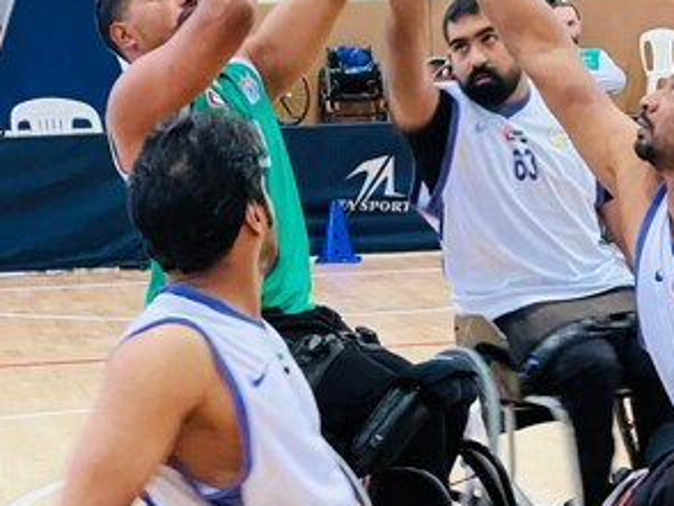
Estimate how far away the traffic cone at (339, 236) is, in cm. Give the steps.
Edge pixels: (331, 201), (351, 264)
True size ~ 38.7 cm
Size in the image = sqrt((351 - 331)**2 + (264 - 201)**2) = 66 px
Focal length ~ 2060 px
Depth = focal length * true size / size in the image = 2060 * 38.7 / 66 = 1207.9 cm
